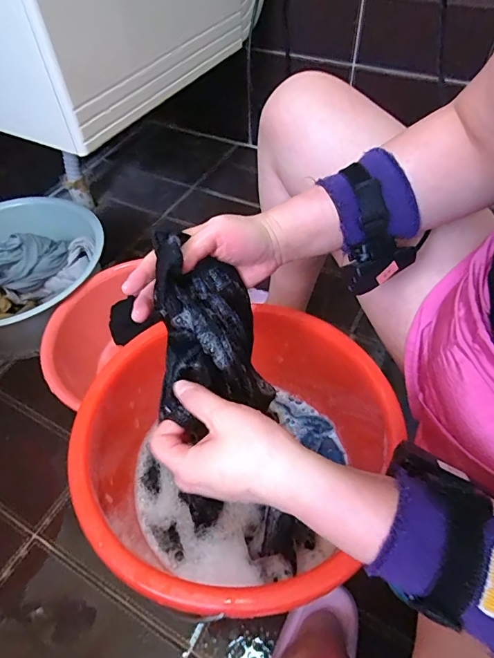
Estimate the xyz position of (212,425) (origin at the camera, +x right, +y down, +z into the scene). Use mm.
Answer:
(-24, 67, 292)

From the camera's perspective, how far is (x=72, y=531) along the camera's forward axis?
2.235ft

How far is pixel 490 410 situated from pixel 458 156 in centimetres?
21.7

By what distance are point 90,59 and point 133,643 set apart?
1083mm

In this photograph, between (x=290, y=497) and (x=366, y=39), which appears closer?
(x=290, y=497)

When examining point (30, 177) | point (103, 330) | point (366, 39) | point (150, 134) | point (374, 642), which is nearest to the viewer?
point (374, 642)

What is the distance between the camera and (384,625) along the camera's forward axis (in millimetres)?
606

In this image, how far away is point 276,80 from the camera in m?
1.10

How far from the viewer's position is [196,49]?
2.774ft

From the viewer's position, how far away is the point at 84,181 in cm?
113.7

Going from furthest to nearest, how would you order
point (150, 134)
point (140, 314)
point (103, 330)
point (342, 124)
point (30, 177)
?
1. point (150, 134)
2. point (30, 177)
3. point (103, 330)
4. point (342, 124)
5. point (140, 314)

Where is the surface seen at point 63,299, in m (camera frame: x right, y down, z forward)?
(-0.348, -0.056, 0.803)

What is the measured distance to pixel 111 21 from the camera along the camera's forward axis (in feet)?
2.81

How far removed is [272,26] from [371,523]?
116.5cm

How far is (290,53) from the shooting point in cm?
106.5

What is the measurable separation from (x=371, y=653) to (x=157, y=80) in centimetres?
99.1

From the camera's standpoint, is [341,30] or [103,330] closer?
[103,330]

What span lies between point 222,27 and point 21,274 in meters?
0.67

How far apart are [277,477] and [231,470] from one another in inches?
1.26

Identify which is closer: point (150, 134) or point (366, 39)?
point (366, 39)

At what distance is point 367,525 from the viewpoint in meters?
0.25

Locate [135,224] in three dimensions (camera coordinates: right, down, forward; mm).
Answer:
(-296, -277, 1125)

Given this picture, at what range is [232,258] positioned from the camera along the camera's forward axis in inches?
14.91
